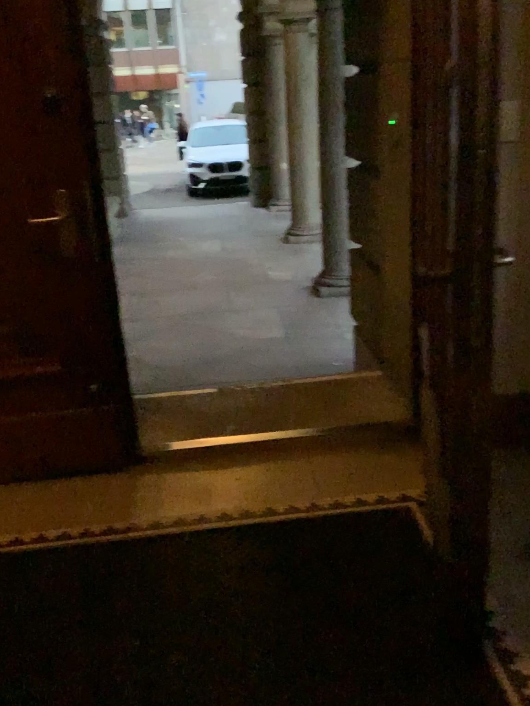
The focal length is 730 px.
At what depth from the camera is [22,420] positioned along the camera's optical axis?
112 inches

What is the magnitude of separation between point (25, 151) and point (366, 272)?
6.49ft

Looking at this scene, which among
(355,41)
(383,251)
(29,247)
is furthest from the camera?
(355,41)

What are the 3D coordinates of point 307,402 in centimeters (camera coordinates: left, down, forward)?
(-20, 23, 336)

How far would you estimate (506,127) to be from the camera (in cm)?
258

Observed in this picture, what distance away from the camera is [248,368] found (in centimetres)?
444

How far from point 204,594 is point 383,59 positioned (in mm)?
2215

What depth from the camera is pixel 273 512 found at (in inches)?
102

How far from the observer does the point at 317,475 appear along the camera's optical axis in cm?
280

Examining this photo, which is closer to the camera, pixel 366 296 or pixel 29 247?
pixel 29 247

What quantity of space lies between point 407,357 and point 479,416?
4.61 feet

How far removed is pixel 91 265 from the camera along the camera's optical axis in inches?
106

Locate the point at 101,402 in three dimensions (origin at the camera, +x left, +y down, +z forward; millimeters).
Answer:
(640, 193, 2873)

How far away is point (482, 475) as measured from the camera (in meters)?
1.76

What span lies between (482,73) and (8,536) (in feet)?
6.93

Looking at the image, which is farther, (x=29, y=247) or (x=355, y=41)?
(x=355, y=41)

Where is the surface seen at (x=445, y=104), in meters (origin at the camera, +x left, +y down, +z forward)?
(-0.38, -0.52, 1.49)

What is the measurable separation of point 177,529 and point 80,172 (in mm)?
1297

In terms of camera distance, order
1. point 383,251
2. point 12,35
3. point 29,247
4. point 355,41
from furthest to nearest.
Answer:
point 355,41, point 383,251, point 29,247, point 12,35

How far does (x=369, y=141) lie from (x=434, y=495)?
2089 millimetres

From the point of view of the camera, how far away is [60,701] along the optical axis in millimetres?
1865

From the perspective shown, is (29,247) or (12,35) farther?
(29,247)

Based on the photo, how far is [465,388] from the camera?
166 cm
